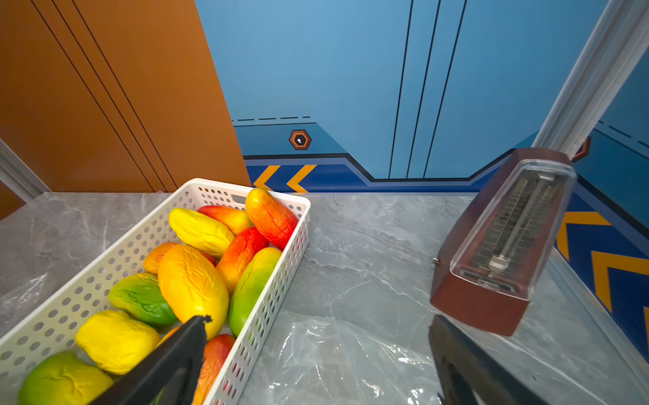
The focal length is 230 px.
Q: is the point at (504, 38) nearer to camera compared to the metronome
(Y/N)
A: N.
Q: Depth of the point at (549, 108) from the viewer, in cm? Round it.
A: 38 cm.
